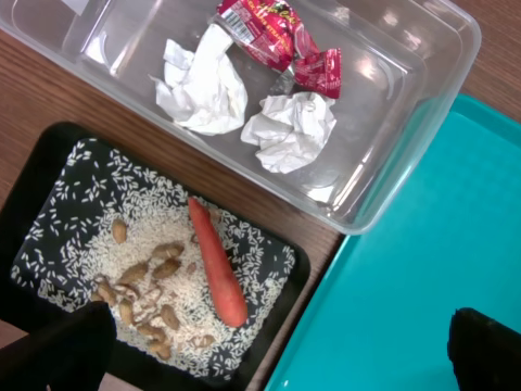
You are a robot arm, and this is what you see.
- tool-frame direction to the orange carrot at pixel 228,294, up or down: down
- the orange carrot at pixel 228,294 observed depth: 32.8 centimetres
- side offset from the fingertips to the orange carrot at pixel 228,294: 5.1 centimetres left
